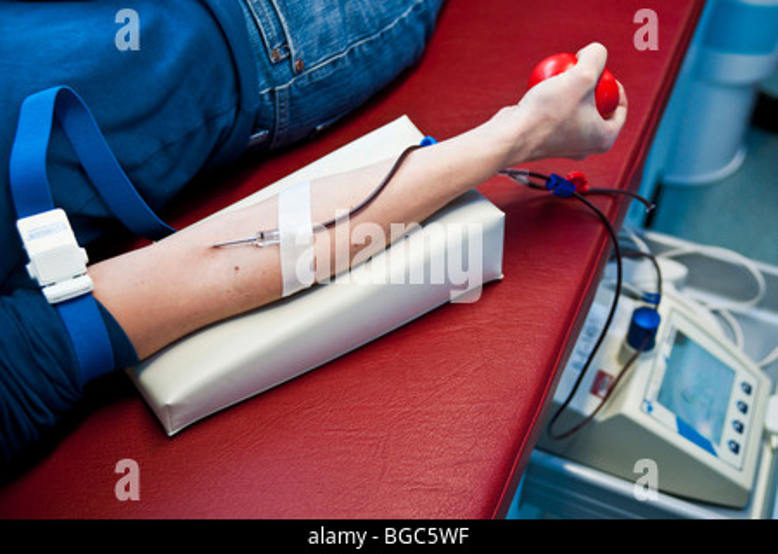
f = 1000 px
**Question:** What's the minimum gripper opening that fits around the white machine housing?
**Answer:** approximately 18.5 centimeters

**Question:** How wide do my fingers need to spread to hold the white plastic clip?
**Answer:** approximately 3.6 centimeters

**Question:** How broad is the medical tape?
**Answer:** approximately 2.3 centimeters

